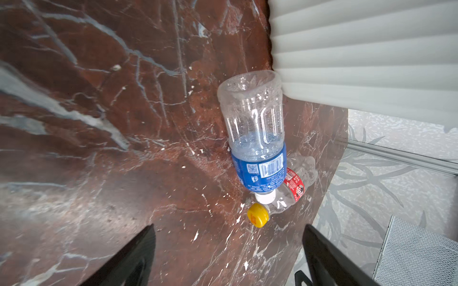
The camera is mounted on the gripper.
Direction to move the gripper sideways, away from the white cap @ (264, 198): left.
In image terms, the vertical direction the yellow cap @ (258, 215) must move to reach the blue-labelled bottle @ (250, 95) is up.
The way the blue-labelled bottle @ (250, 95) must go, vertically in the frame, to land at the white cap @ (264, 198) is down.
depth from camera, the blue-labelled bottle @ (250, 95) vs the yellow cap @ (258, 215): closer
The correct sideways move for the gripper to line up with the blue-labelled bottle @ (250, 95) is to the right.
